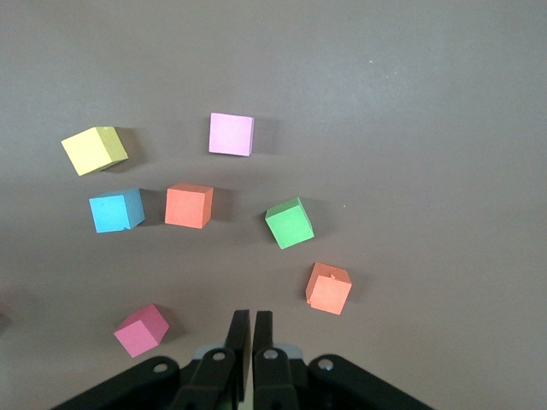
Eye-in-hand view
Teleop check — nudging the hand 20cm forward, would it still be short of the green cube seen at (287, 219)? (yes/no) Yes.
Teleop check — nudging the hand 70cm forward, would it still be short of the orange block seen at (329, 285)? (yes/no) No.
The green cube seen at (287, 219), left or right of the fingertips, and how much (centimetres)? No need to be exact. Right by 3cm.
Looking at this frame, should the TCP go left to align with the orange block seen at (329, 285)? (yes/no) No.
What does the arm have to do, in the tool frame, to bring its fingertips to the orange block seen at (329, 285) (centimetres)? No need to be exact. Right by 11cm, down by 12cm, forward by 38cm.
